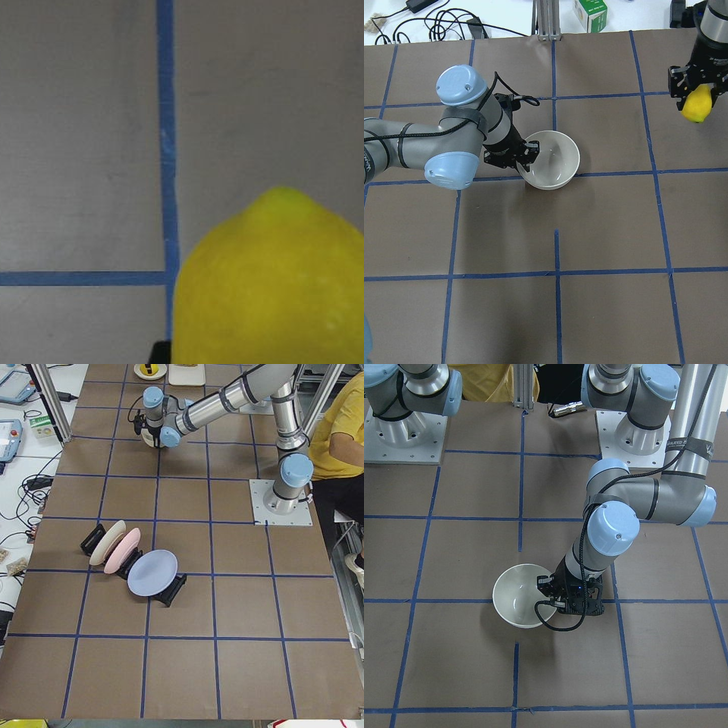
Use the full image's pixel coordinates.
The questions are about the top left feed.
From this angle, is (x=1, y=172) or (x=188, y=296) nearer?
(x=188, y=296)

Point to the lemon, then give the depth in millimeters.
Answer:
(286, 336), 124 millimeters

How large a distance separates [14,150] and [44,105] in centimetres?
3.4

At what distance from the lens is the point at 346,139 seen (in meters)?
0.319

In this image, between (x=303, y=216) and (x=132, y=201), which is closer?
(x=303, y=216)

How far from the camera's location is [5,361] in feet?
1.214

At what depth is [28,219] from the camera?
0.344 m

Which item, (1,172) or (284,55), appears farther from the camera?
(1,172)

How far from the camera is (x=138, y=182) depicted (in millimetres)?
333

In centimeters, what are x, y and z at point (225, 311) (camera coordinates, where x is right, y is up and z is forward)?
(1.1, -3.2, 12.9)

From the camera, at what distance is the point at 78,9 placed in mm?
310

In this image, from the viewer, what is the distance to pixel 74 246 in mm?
347

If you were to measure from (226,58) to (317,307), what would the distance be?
214mm

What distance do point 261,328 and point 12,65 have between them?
0.250 m

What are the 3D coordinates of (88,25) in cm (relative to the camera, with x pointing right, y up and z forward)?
(-5.4, 9.1, 31.2)

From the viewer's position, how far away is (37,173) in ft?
1.101

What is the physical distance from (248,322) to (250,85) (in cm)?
21.1

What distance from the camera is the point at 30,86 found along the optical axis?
323 millimetres
